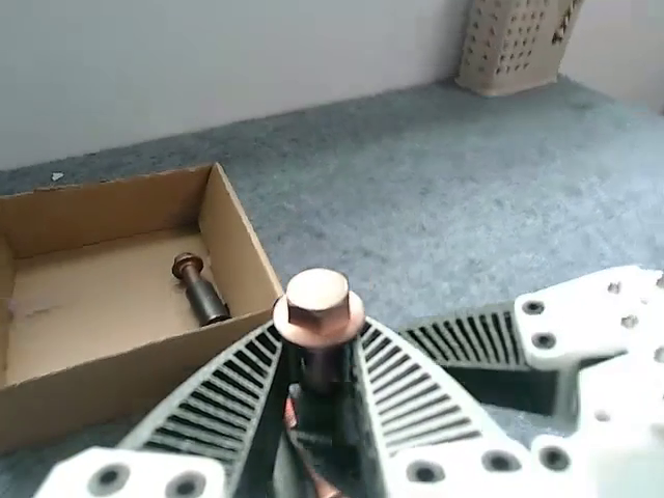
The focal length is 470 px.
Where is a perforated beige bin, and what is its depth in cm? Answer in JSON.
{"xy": [514, 43], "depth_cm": 55.3}
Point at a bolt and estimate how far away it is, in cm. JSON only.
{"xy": [316, 303], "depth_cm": 10.1}
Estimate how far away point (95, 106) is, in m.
0.419
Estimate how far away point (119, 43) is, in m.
0.399
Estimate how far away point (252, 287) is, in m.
0.282
